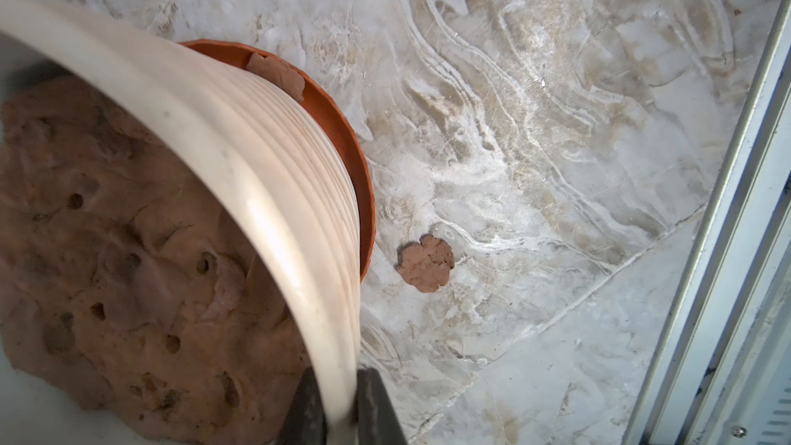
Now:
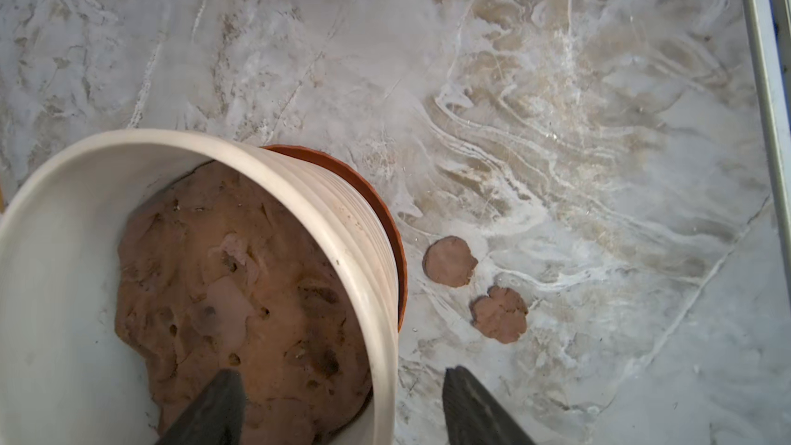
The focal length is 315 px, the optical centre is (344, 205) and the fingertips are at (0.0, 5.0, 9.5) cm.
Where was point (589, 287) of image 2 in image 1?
[518, 254]
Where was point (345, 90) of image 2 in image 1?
out of view
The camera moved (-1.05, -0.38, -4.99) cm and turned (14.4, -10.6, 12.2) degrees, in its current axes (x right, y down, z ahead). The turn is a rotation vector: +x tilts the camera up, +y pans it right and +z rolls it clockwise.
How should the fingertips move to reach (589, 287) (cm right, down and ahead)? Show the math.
In image 1: (518, 254)
Lens distortion: small
Without the rotation = (518, 254) rotated by (-14.4, 10.6, -12.2) degrees = (636, 299)
Parallax in x = 636 - 589 = 47 px
Pixels from centre = 636 - 344 = 292 px
Depth = (focal length · move right - pixels from centre · move ahead) / parallax = (315 · (-1.05) - 292 · (-4.99)) / 47 = (-330.75 - (-1457.08)) / 47 = 1126.33 / 47 = 24.0 cm
Right of the camera ≈ 18.7 cm
Down from the camera ≈ 5.8 cm
From the fingertips = (right, down, depth) - fingertips = (18.7, 5.8, 24.0) - (0.0, 5.0, 9.5) = (18.7, 0.8, 14.5) cm
Is that point where the fingertips would close? no
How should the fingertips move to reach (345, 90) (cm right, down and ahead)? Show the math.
In image 1: out of view, so can't triangulate
Estimated depth ≈ 27.9 cm
Right of the camera ≈ 0.0 cm
Down from the camera ≈ -9.6 cm
From the fingertips = (right, down, depth) - fingertips = (0.0, -9.6, 27.9) - (0.0, 5.0, 9.5) = (0.0, -14.6, 18.4) cm
Is that point where the fingertips would close? no
